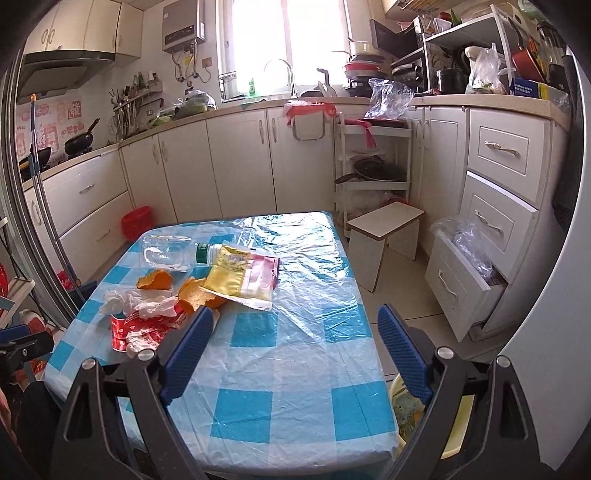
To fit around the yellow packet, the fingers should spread 51mm.
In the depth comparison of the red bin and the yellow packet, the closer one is the yellow packet.
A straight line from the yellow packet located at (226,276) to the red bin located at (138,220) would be 1337mm long.
